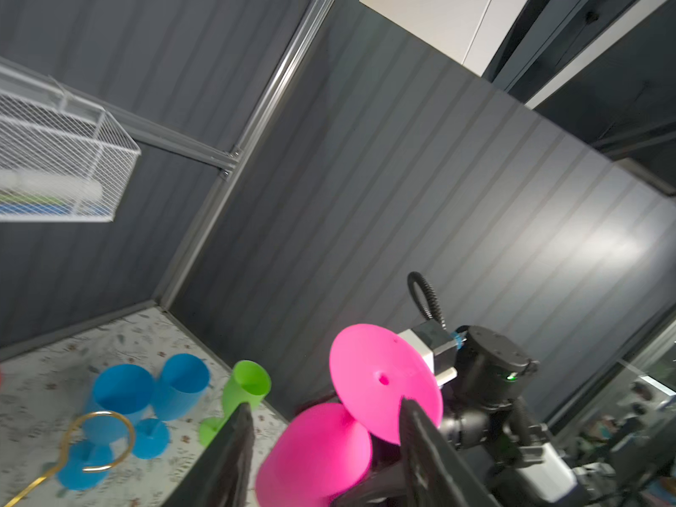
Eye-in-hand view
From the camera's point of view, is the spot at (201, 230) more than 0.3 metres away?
yes
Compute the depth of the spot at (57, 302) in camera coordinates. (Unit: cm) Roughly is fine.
56
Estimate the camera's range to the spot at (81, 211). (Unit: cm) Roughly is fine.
35
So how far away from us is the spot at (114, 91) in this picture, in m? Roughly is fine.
0.42
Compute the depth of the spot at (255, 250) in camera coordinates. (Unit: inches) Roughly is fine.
31
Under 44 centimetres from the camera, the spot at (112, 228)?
no
